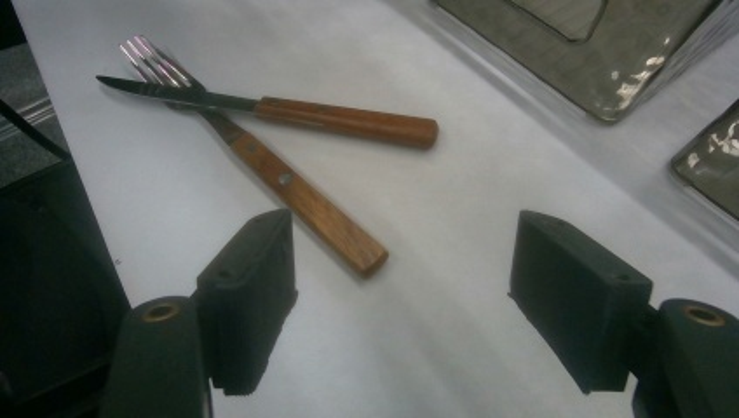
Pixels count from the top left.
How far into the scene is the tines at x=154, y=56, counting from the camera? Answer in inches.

9.3

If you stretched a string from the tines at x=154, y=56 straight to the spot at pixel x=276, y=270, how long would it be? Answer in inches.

8.6

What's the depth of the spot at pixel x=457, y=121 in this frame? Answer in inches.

8.2

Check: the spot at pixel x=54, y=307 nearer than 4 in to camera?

no

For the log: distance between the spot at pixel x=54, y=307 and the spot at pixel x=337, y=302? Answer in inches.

6.0

